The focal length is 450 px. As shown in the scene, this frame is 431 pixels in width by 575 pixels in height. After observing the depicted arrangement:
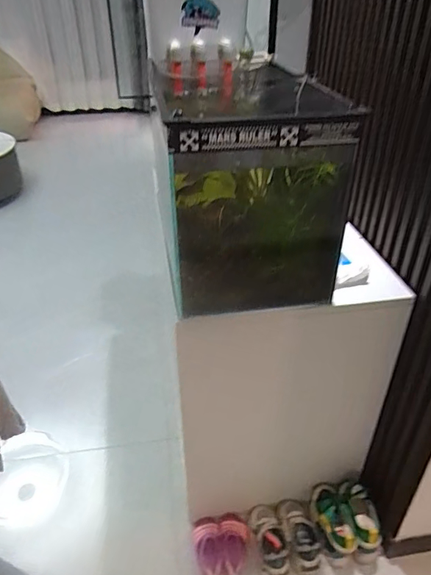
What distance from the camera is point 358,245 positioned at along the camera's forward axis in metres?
1.052

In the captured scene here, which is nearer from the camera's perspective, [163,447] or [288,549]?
[288,549]

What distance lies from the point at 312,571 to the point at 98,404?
2.968 ft

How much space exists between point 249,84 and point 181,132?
527 mm

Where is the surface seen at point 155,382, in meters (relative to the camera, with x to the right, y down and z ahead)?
(-0.232, 0.368, 1.740)

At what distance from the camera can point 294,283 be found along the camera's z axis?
0.871m

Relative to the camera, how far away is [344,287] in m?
0.938

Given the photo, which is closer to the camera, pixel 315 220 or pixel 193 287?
pixel 315 220

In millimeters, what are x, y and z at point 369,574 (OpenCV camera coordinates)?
(387, 721, 1130)

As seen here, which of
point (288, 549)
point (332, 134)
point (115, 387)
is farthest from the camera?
point (115, 387)

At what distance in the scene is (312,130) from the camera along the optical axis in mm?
682

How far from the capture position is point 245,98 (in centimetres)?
112.0

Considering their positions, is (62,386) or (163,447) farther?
(62,386)

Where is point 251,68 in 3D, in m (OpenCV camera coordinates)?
(0.089, -0.548, 1.128)

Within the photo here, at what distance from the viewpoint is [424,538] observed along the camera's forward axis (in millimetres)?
1155

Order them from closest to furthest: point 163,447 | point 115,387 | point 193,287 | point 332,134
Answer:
point 332,134 < point 193,287 < point 163,447 < point 115,387

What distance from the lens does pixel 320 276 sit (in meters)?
0.856

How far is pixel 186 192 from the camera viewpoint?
41.14 inches

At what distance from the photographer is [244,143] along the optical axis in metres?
0.681

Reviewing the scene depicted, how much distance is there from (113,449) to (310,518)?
2.190ft

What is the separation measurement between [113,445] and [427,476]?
3.131ft

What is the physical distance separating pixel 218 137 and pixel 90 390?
4.288 feet

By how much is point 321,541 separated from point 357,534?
99 mm
